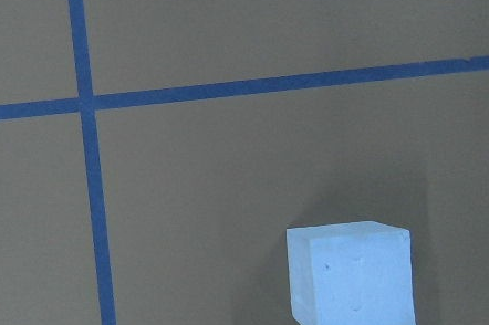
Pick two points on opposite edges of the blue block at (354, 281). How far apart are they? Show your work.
Actual size ≈ 7.6 cm
Edges: (290, 286), (410, 277)
Size in pixels = √((410 - 290)² + (286 - 277)²) = 120 px
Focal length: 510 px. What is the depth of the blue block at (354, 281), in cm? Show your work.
Distance = focal length × actual size / size in pixels = 510 × 7.6 / 120 = 32.3 cm
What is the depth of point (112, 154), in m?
0.351
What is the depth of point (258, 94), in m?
0.355
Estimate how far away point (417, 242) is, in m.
0.362
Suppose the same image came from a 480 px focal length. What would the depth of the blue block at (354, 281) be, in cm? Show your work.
Distance = focal length × actual size / size in pixels = 480 × 7.6 / 120 = 30.4 cm
